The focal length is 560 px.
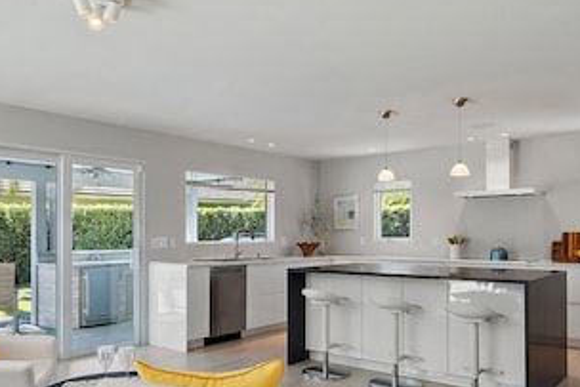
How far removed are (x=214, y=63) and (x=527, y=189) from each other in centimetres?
466

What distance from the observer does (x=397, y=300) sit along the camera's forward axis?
16.2 feet

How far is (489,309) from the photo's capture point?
172 inches

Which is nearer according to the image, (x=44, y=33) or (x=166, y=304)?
(x=44, y=33)

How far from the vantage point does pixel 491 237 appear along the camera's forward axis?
761 centimetres

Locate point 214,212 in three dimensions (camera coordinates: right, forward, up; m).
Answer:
(-1.04, 7.52, -0.27)

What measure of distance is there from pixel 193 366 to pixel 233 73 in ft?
9.73

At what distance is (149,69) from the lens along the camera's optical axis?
163 inches

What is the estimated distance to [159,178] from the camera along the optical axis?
21.7 ft

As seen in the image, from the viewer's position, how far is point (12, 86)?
454cm

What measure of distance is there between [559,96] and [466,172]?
1049 mm

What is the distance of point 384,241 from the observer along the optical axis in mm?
8592

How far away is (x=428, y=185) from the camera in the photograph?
8.16m

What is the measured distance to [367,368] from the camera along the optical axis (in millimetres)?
5191

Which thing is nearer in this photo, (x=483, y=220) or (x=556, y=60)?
(x=556, y=60)

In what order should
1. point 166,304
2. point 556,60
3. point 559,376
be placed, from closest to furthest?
point 556,60 → point 559,376 → point 166,304

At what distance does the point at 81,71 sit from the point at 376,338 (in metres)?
3.38

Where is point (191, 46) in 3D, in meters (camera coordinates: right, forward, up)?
(-0.65, 3.67, 0.95)

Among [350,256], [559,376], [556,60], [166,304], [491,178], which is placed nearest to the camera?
[556,60]

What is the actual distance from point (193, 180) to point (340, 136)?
6.40ft

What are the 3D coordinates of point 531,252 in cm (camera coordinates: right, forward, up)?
(305, 727, -77)

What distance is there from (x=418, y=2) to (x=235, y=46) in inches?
47.6

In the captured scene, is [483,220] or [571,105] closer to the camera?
[571,105]
